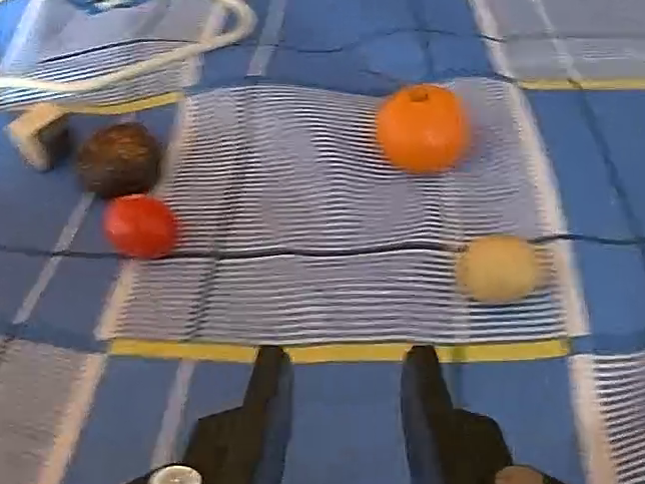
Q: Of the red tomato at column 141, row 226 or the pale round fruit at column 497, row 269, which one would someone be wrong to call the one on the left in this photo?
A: the pale round fruit
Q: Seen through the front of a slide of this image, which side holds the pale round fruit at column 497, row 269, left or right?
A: right
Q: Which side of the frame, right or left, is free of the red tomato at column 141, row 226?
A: right
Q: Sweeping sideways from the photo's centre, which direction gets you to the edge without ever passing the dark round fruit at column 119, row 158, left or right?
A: right
